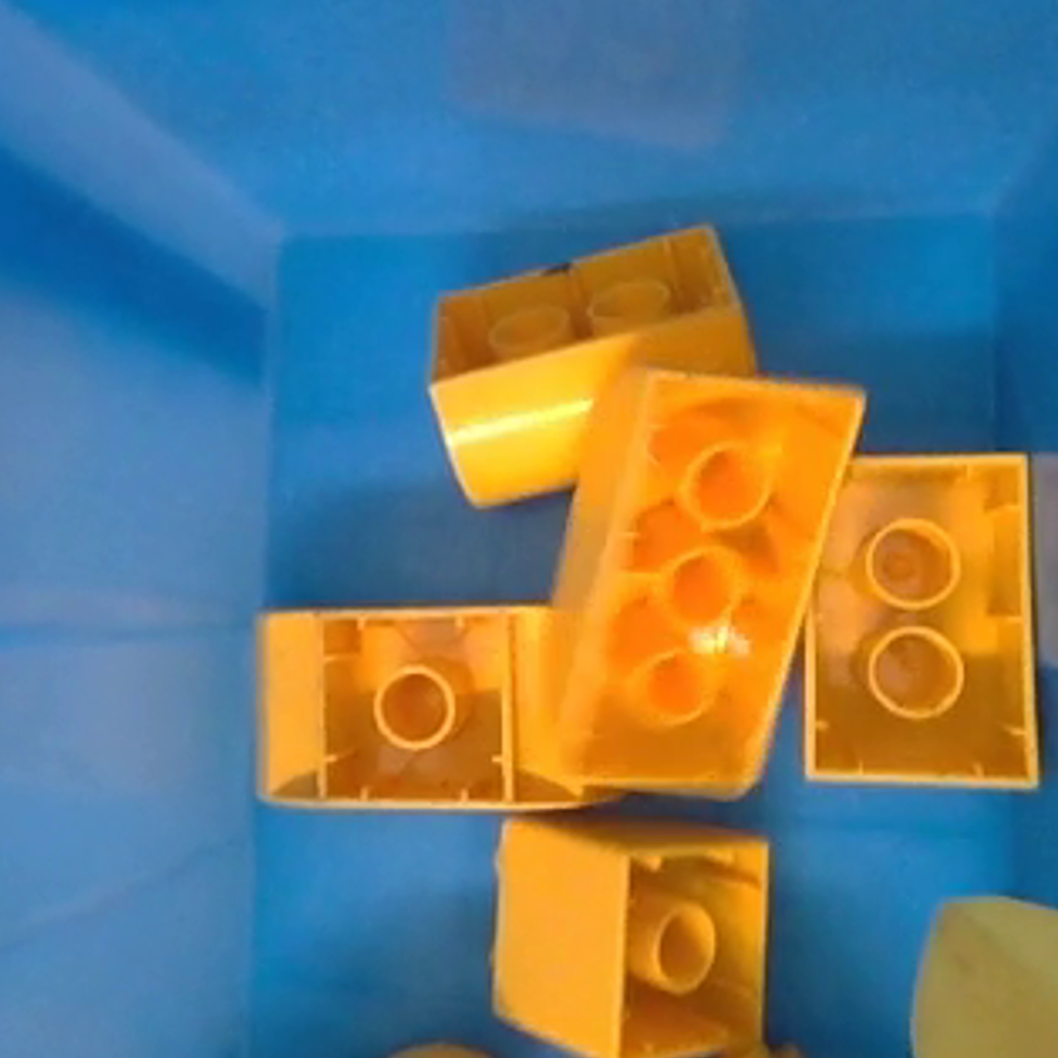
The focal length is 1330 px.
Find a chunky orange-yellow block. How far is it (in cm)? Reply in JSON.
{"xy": [921, 662], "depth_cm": 19.4}
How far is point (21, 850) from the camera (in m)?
0.166
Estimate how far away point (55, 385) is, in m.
0.174
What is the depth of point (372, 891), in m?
0.232
